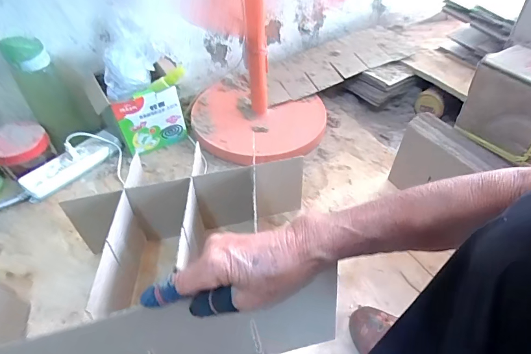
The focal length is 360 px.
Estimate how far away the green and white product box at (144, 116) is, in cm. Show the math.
Edge pixels: (119, 130), (182, 113)
Actual size ≈ 13.4 cm
Size in pixels = sqrt((182 - 119)^2 + (130 - 113)^2) = 65 px
Depth = focal length * actual size / size in pixels = 360 * 13.4 / 65 = 74.2 cm
